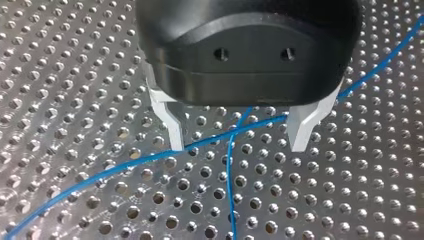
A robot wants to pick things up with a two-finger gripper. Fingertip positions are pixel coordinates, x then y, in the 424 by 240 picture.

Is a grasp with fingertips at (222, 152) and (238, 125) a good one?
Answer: No

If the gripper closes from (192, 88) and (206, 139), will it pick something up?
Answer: No

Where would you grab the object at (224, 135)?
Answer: [[224, 123], [237, 154]]

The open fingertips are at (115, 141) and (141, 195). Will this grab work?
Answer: Yes

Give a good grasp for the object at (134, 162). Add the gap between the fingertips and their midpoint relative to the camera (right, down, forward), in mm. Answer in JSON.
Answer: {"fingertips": [[133, 144], [141, 179]], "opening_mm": 28, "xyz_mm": [-58, 24, 227]}

